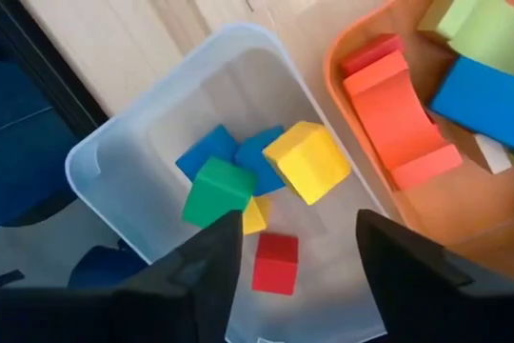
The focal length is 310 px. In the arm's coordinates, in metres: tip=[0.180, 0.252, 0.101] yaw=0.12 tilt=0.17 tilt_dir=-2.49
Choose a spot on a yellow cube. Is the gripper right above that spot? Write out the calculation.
Yellow cube: pixel (306, 163)
Where the gripper would land: (311, 170)
Gap right in the picture: about -0.003 m
Gap up in the picture: about 0.003 m
Picture right, in the arm's axes = (cos(yaw), sin(yaw)) = (cos(0.12), sin(0.12)) = (0.993, 0.120)
Picture up, in the arm's axes = (-sin(yaw), cos(yaw)) = (-0.120, 0.993)
Move = gap right * picture right + gap up * picture up = -0.003 * (0.993, 0.120) + 0.003 * (-0.120, 0.993) = (-0.003, 0.003) m
New position = tip + move = (0.180, 0.252) + (-0.003, 0.003) = (0.177, 0.255) m
Length of the move = sqrt((-0.003)^2 + 0.003^2) = 0.004 m
Lined up (within 0.02 m)? 0.004 < 0.02, so yes
